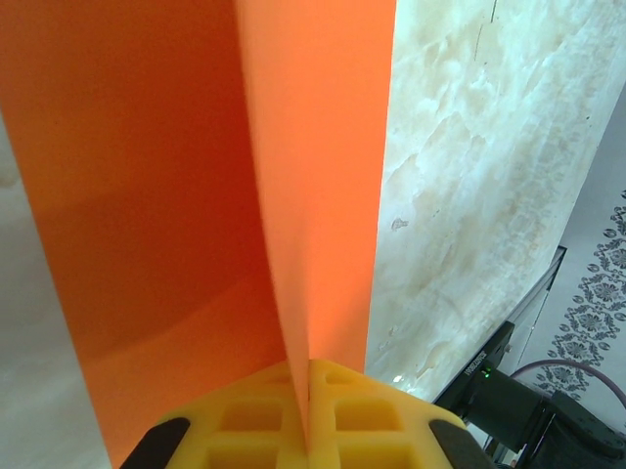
Prompt: Need the vertical delta between the gripper's pointing axis and the orange sheet near (x=176, y=195) in tool coordinates.
Response: 43 millimetres up

Prompt: How far ahead of your fingertips is the orange sheet near (x=176, y=195), counting only the way the gripper faces?
Response: 11 millimetres

Prompt: How far must the arm move sideways so the gripper is aligned with the orange sheet near (x=176, y=195)?
Response: 30 millimetres left

